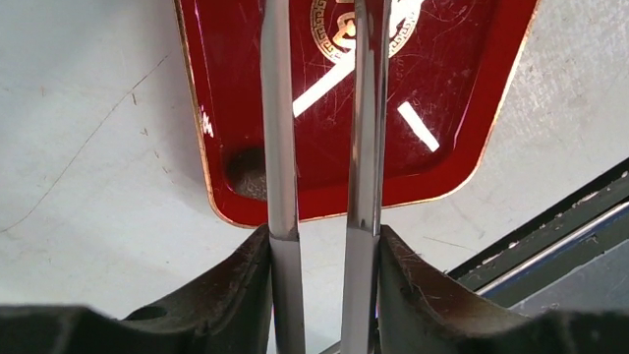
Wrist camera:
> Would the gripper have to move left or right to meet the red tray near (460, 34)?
The answer is right.
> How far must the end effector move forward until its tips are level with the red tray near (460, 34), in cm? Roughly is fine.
Approx. 12 centimeters.
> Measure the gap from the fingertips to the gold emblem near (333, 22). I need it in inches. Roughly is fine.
The gap is 4 inches.
